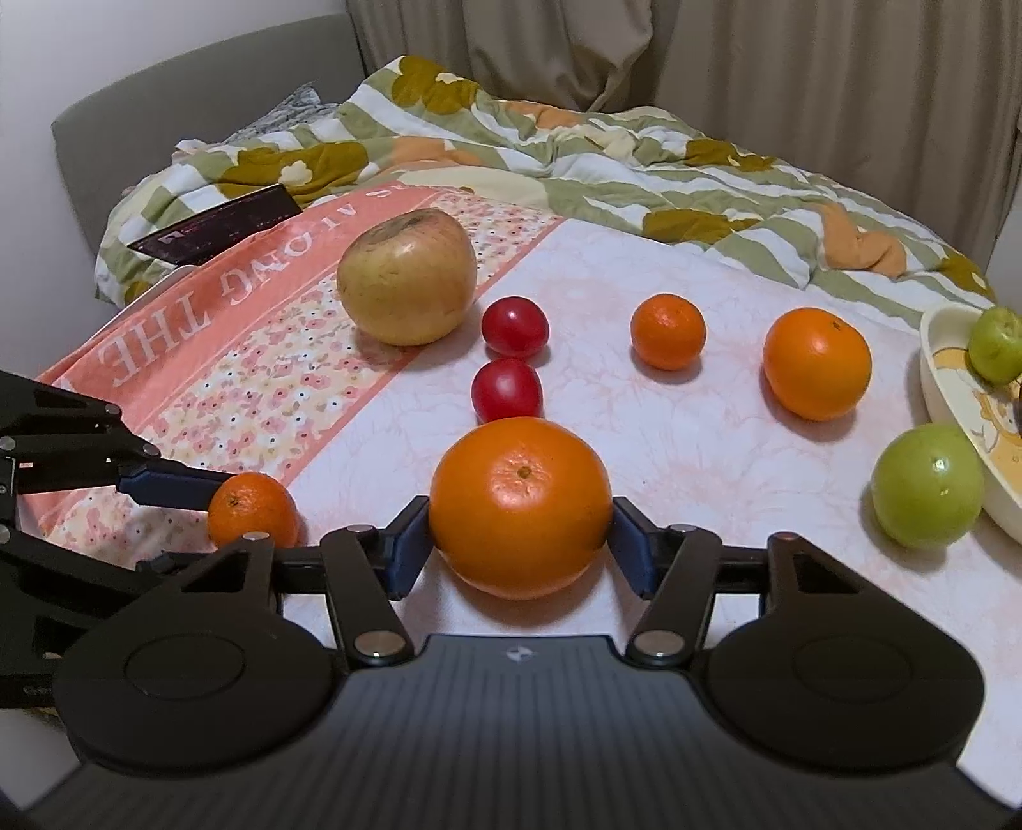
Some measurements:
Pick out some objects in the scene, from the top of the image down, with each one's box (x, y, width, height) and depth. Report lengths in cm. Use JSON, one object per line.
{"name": "floral blanket", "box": [96, 56, 897, 273], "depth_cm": 86.3}
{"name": "floral blanket", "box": [24, 183, 540, 385], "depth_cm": 24.2}
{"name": "yellow apple", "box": [337, 209, 140, 137], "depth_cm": 20.2}
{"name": "red cherry tomato", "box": [482, 296, 67, 63], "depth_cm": 22.1}
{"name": "red cherry tomato", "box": [471, 358, 71, 65], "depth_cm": 19.1}

